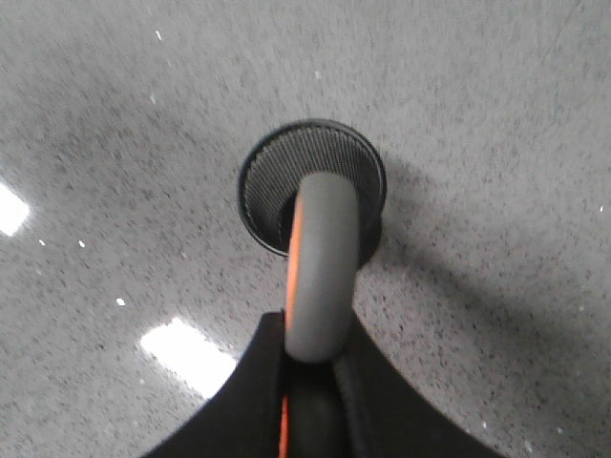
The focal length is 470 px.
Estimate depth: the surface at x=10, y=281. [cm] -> Measured from the camera, the surface at x=10, y=281 is 39.0 centimetres away.
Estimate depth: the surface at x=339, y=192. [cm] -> Measured from the camera, the surface at x=339, y=192 is 8.9 centimetres away.
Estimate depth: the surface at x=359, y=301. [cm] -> Measured from the camera, the surface at x=359, y=301 is 34.4 centimetres away.
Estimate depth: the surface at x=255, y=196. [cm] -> Measured from the camera, the surface at x=255, y=196 is 29.4 centimetres away.
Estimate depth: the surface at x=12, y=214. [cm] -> Measured from the camera, the surface at x=12, y=214 is 40.8 centimetres away.
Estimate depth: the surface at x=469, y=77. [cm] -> Measured from the camera, the surface at x=469, y=77 is 38.3 centimetres away.
